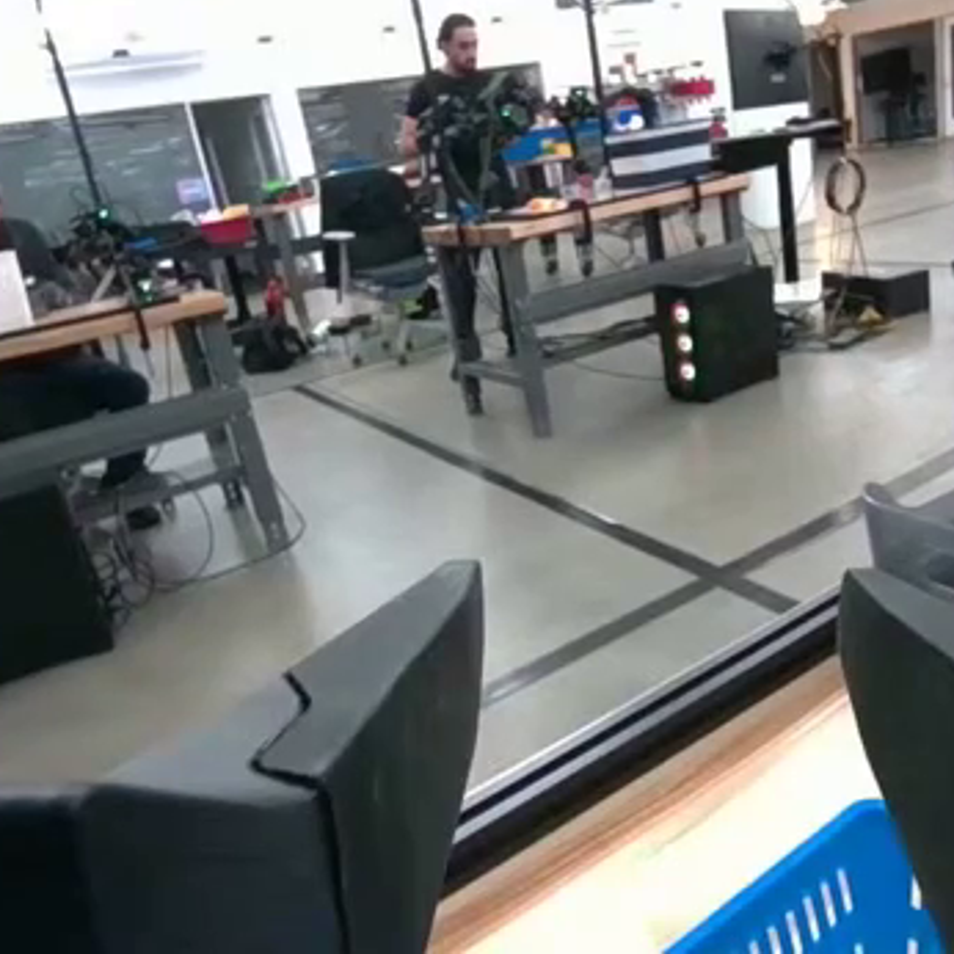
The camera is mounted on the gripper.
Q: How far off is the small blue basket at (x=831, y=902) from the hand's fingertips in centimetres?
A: 17.5 centimetres
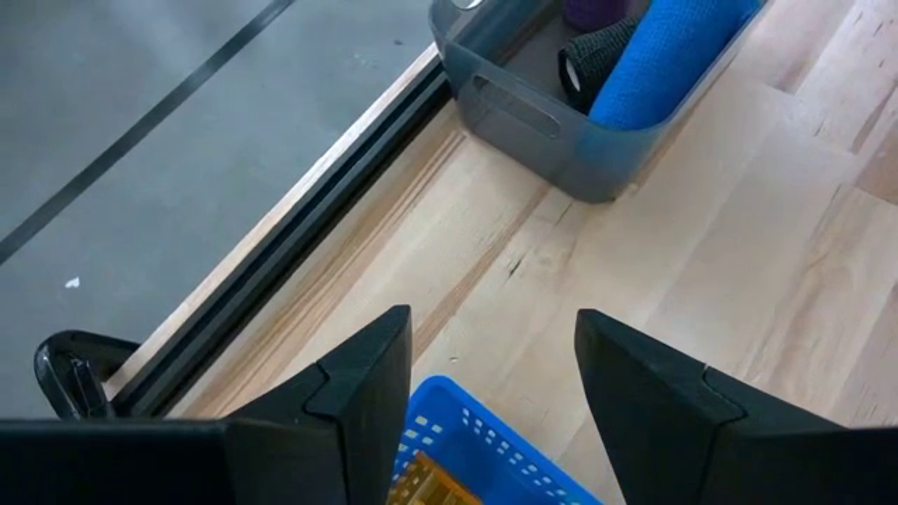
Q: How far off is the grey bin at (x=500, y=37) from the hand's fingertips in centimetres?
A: 27.1 centimetres
